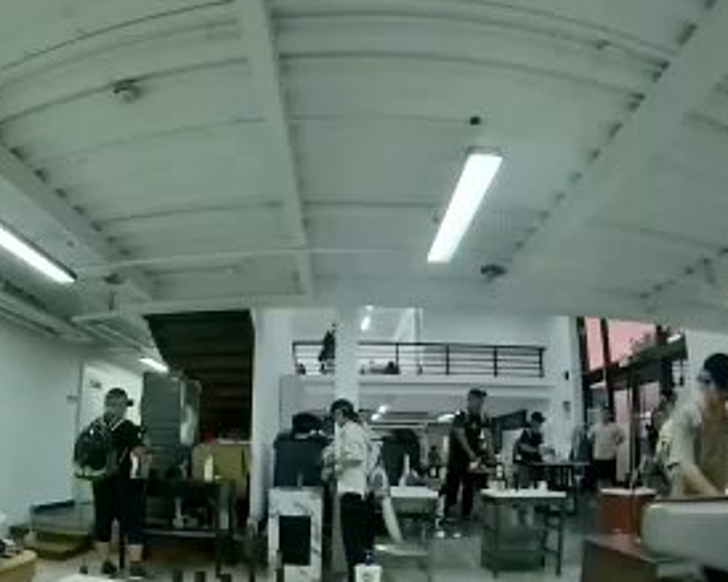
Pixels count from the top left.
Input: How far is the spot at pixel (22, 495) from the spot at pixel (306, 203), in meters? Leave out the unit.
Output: 4.11
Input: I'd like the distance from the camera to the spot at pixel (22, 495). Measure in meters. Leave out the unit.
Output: 2.93
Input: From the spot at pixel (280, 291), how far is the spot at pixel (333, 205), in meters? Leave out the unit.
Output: 1.32
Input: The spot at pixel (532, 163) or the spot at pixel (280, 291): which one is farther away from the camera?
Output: spot at pixel (280, 291)
